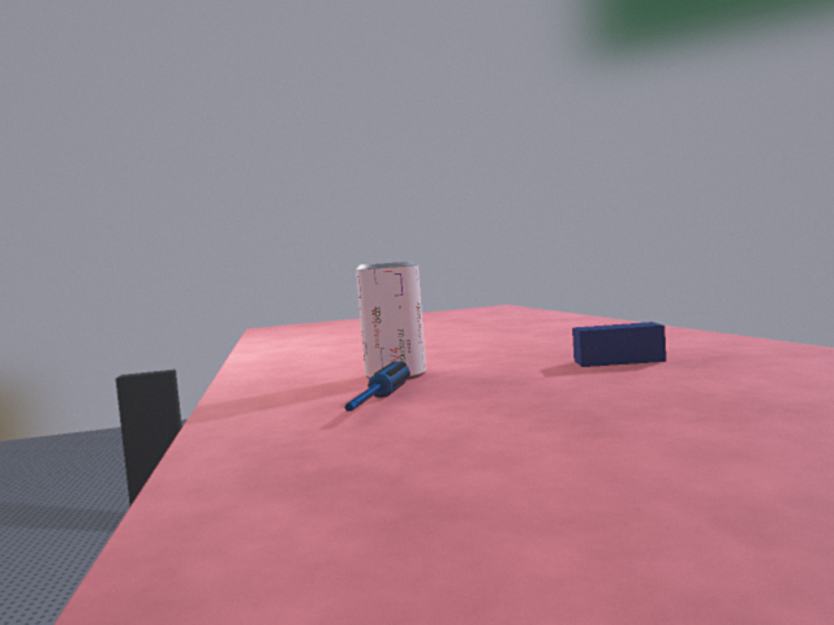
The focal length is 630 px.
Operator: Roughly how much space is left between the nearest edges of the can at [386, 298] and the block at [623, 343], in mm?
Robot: 160 mm
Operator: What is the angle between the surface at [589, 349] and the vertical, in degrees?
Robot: 0 degrees
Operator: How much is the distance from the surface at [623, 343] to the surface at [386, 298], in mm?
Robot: 246 mm
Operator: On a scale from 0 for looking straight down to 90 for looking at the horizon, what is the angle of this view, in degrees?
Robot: 86 degrees
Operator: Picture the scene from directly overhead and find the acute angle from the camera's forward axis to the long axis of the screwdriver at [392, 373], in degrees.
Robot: 14 degrees
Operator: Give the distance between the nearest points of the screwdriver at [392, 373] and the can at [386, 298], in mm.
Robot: 7 mm
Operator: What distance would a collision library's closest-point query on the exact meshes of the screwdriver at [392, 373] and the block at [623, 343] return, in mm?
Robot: 176 mm
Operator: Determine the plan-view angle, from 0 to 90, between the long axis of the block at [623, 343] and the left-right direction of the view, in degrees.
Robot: 3 degrees
